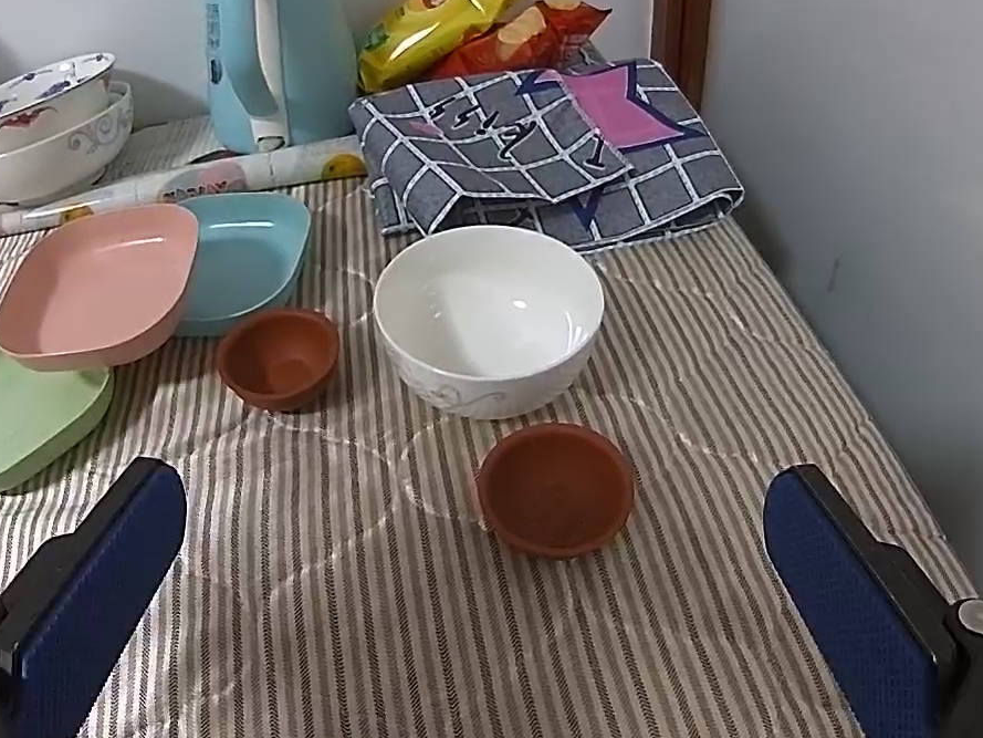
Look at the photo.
<question>To set a cup down right next to the blue plate @ (250,232), which side of the image should it go on, right or left? Format: JSON</question>
<answer>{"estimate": "left"}</answer>
<question>The pink plate @ (96,292) sits toward which compass direction, east or west, if this photo was taken with the camera level and looking south? Format: JSON</question>
<answer>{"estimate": "east"}</answer>
